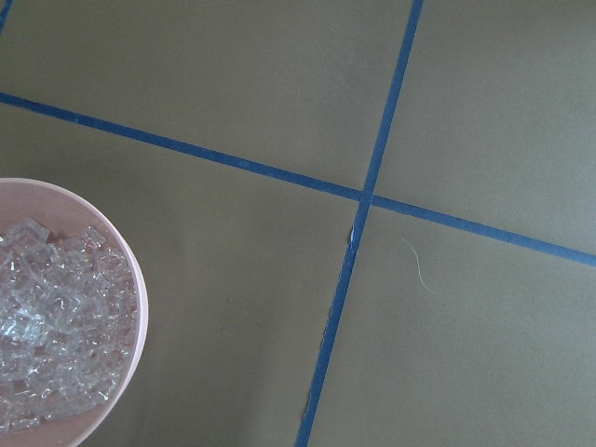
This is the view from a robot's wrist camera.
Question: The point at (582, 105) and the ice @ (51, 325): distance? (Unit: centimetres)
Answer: 52.1cm

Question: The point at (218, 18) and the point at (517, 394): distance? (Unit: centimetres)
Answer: 45.4cm

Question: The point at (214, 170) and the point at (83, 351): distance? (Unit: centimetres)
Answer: 18.8cm

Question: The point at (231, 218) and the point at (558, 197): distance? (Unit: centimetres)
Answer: 31.0cm

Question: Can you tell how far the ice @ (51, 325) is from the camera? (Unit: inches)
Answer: 13.2in

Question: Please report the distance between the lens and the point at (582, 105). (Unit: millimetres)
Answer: 425mm

